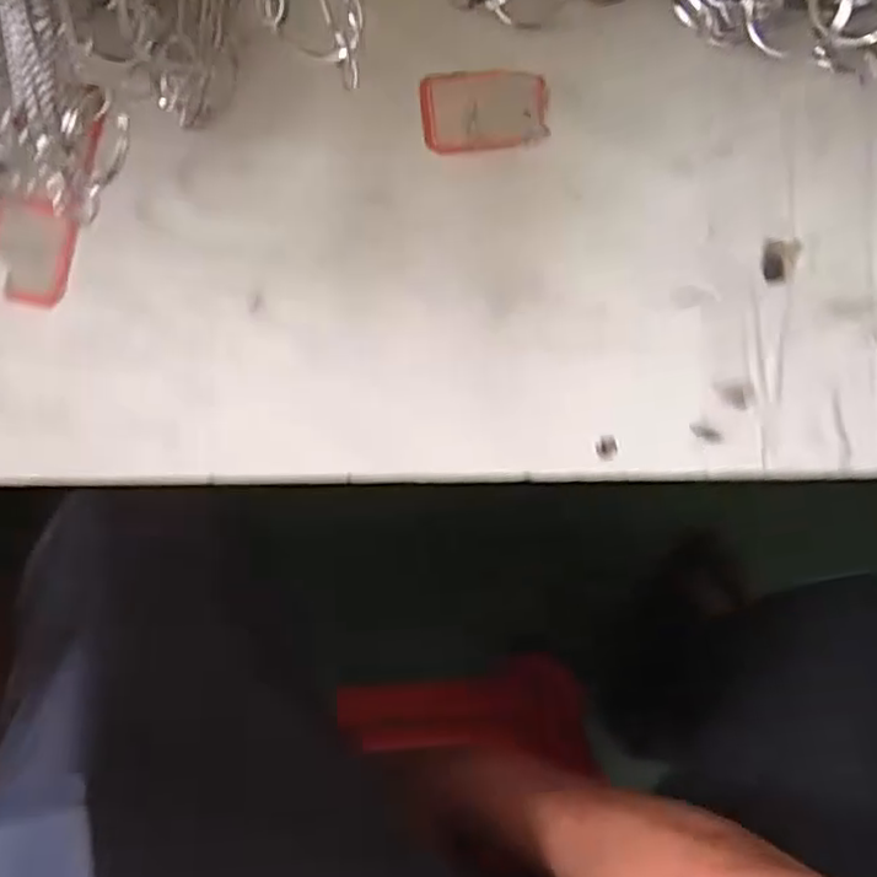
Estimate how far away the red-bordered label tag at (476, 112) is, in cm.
22.9
